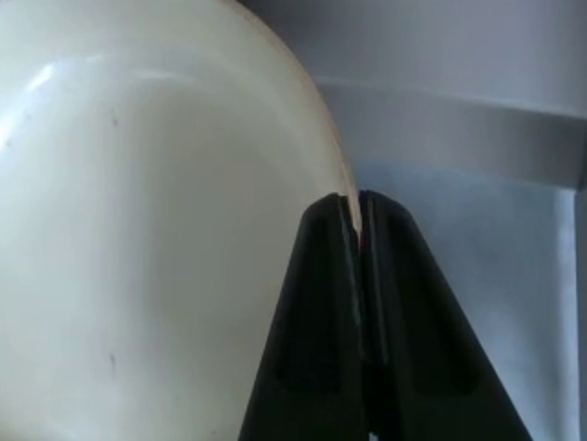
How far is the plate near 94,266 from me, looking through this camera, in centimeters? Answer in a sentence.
The z-distance from the camera to the plate near 94,266 is 18.7 cm.
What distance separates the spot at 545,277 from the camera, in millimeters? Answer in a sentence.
The estimated depth of the spot at 545,277 from the camera is 854 mm.
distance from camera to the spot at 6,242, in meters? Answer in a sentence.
In this image, the depth of the spot at 6,242 is roughly 0.187 m.
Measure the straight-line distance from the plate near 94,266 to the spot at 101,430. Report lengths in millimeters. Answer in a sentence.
The plate near 94,266 and the spot at 101,430 are 50 mm apart.
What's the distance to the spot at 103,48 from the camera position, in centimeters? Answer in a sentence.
In camera coordinates, the spot at 103,48 has a depth of 17.7 cm.
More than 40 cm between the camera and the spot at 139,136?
No.
